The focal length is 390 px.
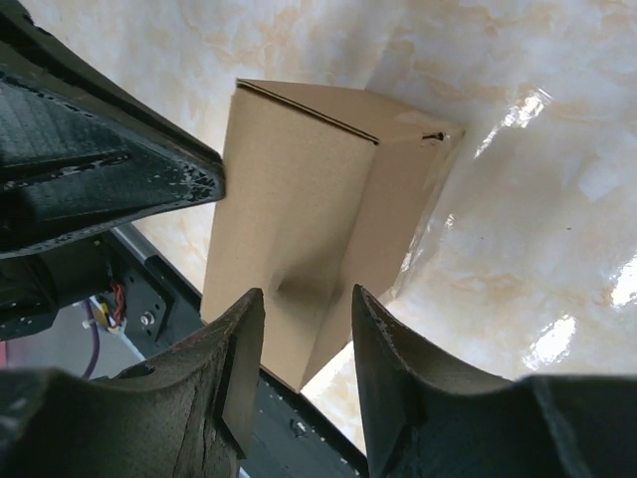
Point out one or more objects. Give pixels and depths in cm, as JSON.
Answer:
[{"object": "box", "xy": [309, 189], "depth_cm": 13.1}]

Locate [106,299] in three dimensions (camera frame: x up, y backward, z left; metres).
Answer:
(-0.061, -0.413, 0.226)

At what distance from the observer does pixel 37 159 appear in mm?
126

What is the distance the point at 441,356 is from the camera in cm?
8.5

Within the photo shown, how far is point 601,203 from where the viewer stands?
0.570ft

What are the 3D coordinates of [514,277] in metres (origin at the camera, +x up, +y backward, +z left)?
(-0.018, -0.203, -0.102)

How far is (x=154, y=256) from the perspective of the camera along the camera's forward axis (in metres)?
0.374

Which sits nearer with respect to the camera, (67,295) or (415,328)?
(415,328)

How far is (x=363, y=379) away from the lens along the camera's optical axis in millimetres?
112

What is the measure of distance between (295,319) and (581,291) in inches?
5.61

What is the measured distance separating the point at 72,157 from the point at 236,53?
0.159 meters

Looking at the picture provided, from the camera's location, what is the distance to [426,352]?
87 mm

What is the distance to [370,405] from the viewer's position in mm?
99

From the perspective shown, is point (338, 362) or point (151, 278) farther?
point (151, 278)

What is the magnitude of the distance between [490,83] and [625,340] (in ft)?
0.455

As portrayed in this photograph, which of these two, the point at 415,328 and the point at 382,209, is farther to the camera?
the point at 415,328

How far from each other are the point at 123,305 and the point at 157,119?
0.315 m

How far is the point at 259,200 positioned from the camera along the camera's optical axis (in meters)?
0.144
